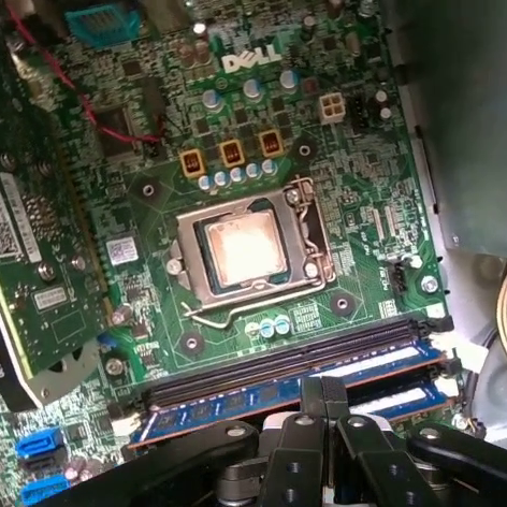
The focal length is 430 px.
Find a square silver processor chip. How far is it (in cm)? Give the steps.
Location: (246, 249)
Endpoints: (211, 256), (280, 238)
Size in pixels = √((280 - 211)² + (256 - 238)²) = 71 px
Actual size ≈ 3.3 cm
Distance = focal length · actual size / size in pixels = 430 · 3.3 / 71 = 20.0 cm
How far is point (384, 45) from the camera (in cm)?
19.5
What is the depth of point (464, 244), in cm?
19.2
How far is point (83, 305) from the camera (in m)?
0.171
